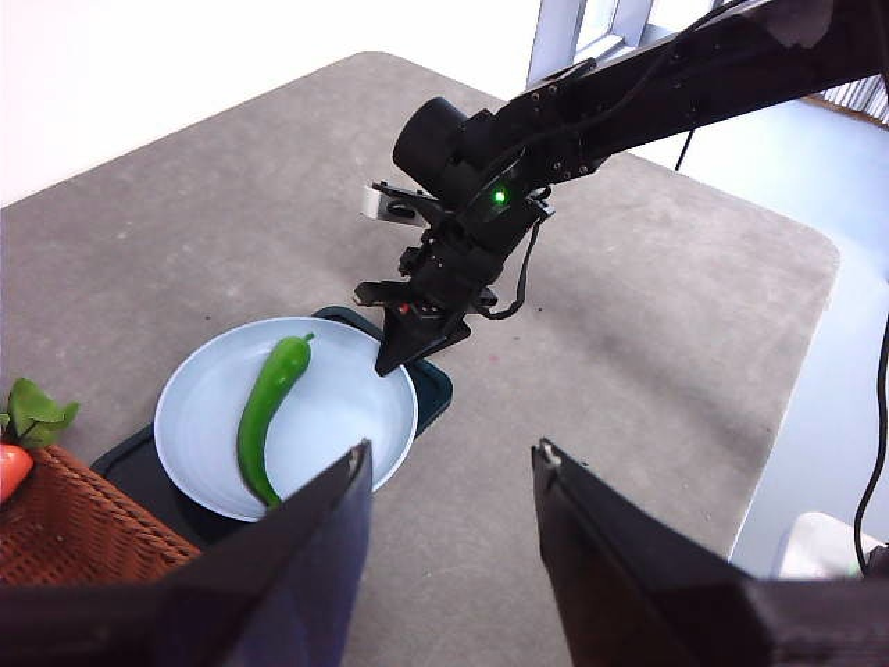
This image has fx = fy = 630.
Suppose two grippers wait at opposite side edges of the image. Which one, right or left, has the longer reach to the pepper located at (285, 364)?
right

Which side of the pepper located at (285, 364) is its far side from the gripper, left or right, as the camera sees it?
left

